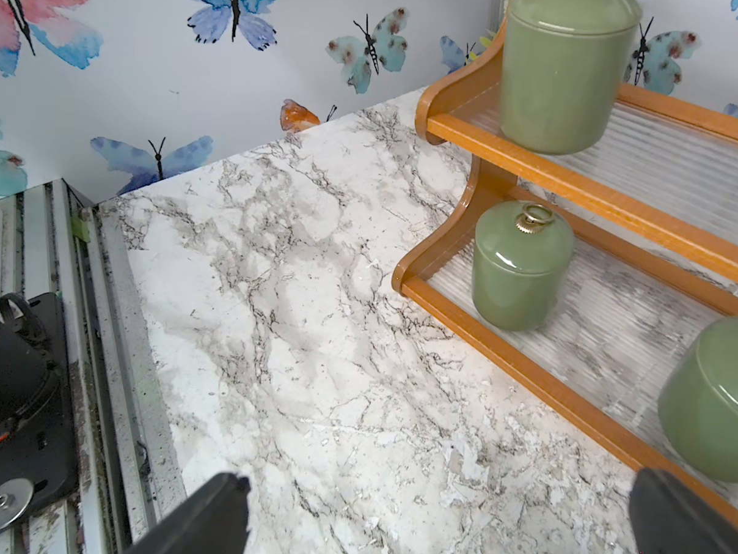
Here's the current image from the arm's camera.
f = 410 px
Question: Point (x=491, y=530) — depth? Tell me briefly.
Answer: Estimated at 261 millimetres.

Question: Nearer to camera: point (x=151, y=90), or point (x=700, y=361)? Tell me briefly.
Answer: It's point (x=700, y=361).

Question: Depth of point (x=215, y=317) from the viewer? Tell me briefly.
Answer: Its depth is about 403 millimetres.

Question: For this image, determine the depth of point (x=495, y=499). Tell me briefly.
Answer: Somewhere near 272 millimetres.

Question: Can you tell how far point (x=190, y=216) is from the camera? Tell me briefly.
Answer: That's 501 millimetres.

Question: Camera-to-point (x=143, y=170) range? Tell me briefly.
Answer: 606 millimetres from the camera.

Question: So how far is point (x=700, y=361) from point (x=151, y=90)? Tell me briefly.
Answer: roughly 635 millimetres

